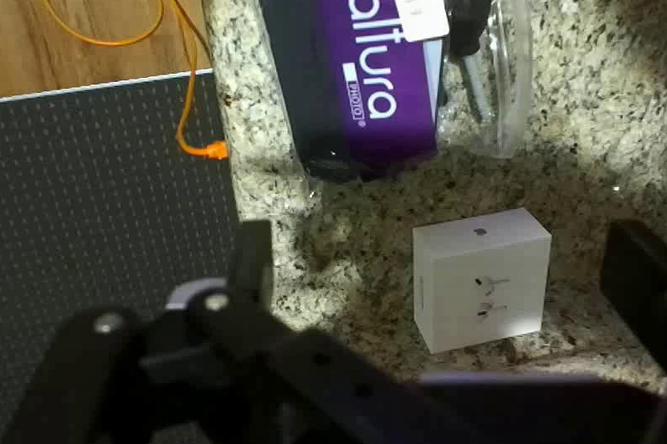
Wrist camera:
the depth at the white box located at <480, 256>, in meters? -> 0.475 m
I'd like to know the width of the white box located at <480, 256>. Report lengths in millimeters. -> 108 mm
